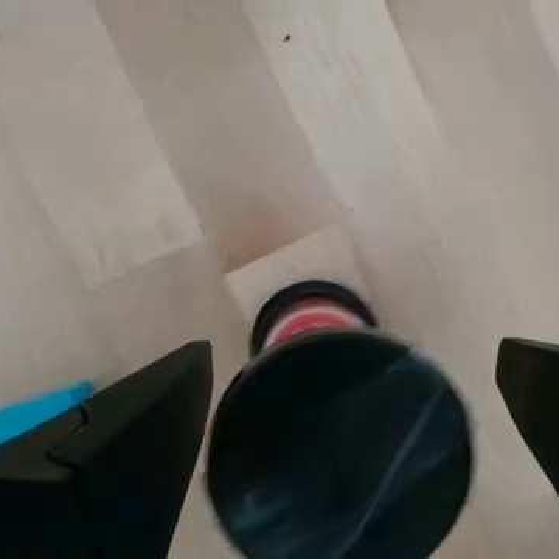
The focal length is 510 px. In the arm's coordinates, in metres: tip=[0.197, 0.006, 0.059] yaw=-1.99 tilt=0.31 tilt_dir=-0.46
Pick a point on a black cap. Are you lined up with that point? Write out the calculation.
Black cap: pixel (340, 443)
Spot straight below the gripper: (364, 363)
Error right in the picture ≈ -0.007 m
Error up in the picture ≈ -0.006 m
Picture right, in the arm's axes = (cos(yaw), sin(yaw)) = (cos(-1.99), sin(-1.99)) = (-0.407, -0.913)
Picture up, in the arm's axes = (-sin(yaw), cos(yaw)) = (0.913, -0.407)
Move = error right × picture right + error up × picture up = -0.007 × (-0.407, -0.913) + (-0.006) × (0.913, -0.407) = (-0.003, 0.009) m
New position = tip + move = (0.197, 0.006) + (-0.003, 0.009) = (0.194, 0.015) m
Length of the move = √((-0.003)² + 0.009²) = 0.009 m
Lined up (within 0.02 m)? 0.009 < 0.02, so yes
